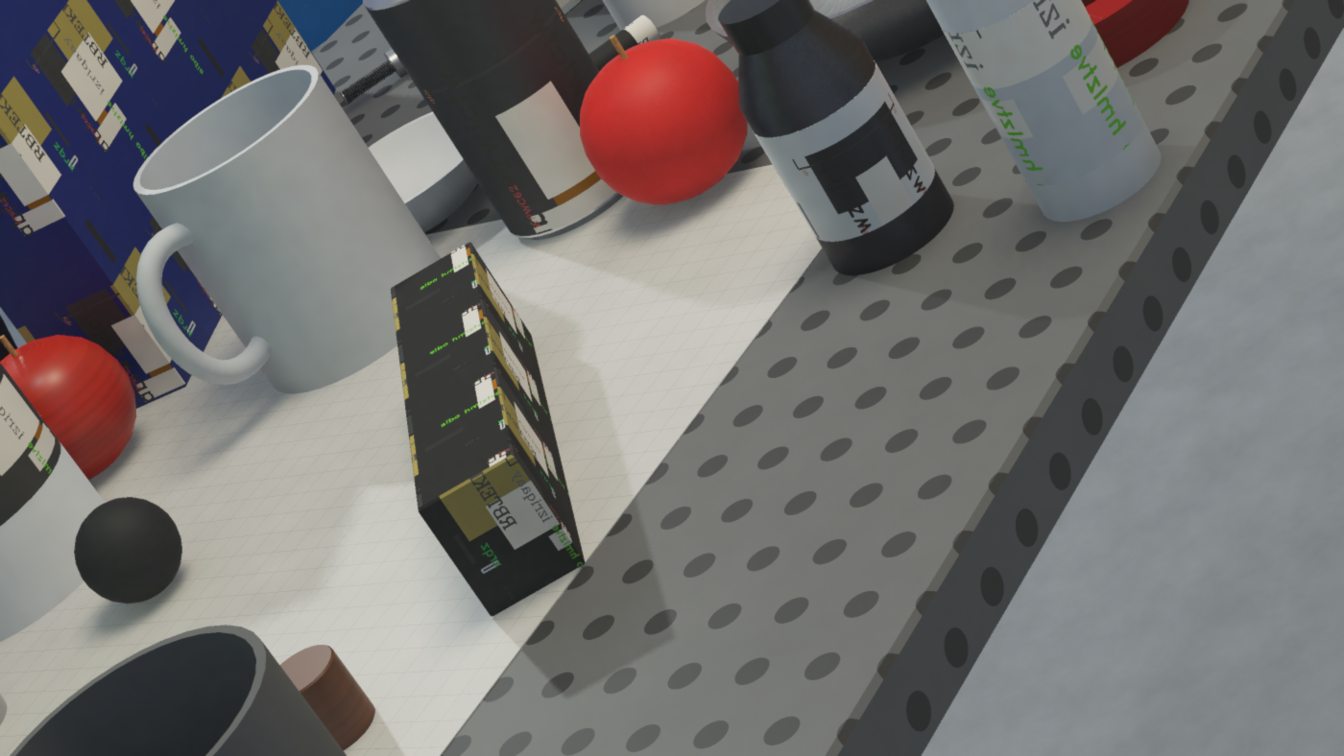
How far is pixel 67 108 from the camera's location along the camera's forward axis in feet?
4.160

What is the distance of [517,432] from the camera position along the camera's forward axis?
0.960 meters

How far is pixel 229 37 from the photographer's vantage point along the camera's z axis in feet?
4.694

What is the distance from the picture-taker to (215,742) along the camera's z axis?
824mm

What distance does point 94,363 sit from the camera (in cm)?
121.7

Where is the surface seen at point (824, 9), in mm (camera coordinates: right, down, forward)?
(63, -153, 1220)

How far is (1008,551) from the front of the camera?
85.5 cm

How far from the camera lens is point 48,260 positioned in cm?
124.5

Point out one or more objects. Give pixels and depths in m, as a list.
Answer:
- bottle [834, 134]: 0.987 m
- ball [128, 550]: 1.078 m

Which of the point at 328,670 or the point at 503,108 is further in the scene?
the point at 503,108

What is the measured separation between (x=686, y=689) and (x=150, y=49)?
611 mm

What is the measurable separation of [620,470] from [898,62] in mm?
253

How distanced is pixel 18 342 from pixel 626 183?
8.662ft

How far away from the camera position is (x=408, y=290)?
1092 mm

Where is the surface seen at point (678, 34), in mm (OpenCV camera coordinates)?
(3, -155, 1318)

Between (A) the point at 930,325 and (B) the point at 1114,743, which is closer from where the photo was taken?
(A) the point at 930,325

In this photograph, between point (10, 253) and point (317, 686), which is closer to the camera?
point (317, 686)

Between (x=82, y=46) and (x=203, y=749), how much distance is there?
552 millimetres
